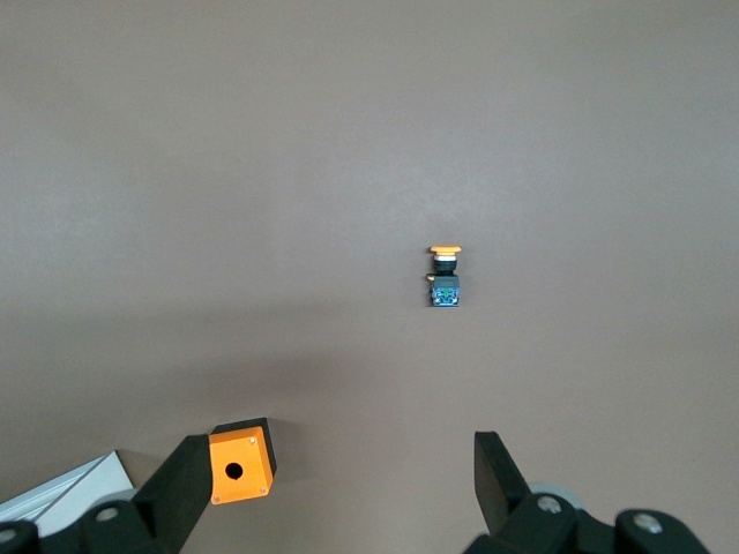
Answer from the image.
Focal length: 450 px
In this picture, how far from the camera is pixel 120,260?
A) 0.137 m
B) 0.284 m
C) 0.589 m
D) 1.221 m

C

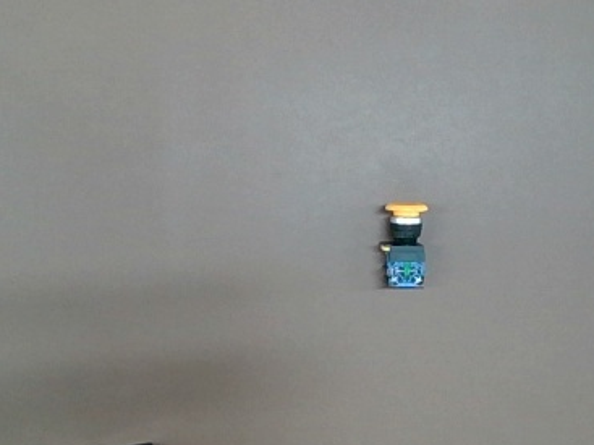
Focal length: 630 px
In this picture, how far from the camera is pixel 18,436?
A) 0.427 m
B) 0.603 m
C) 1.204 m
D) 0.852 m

B

